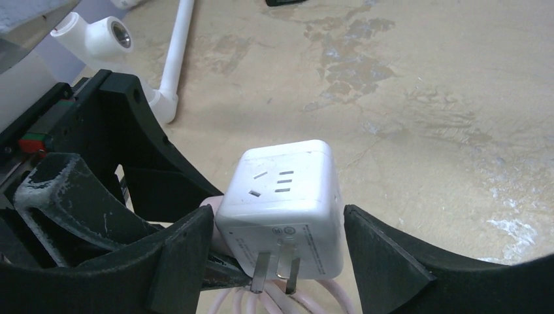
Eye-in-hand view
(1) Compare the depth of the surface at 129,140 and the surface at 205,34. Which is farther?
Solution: the surface at 205,34
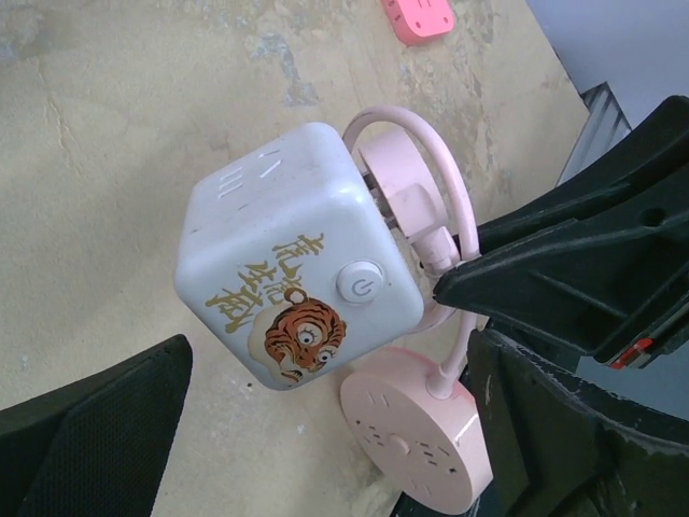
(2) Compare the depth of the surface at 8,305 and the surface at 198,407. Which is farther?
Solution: the surface at 198,407
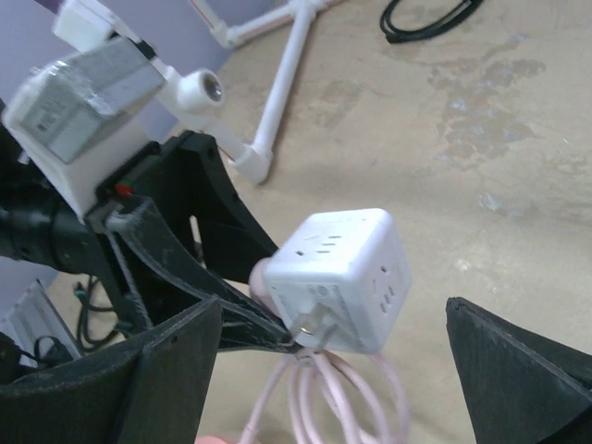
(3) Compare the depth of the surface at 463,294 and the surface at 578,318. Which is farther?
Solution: the surface at 463,294
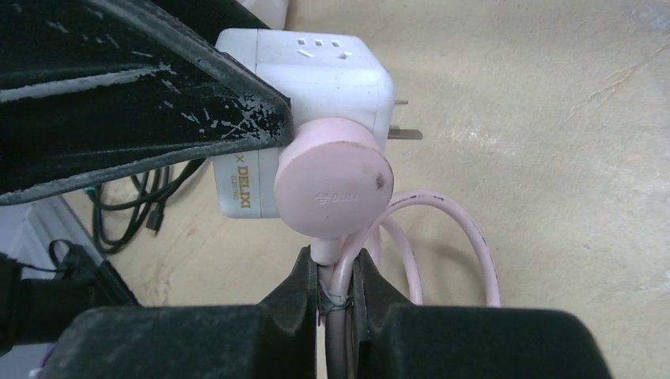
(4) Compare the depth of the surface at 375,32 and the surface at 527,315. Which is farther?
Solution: the surface at 375,32
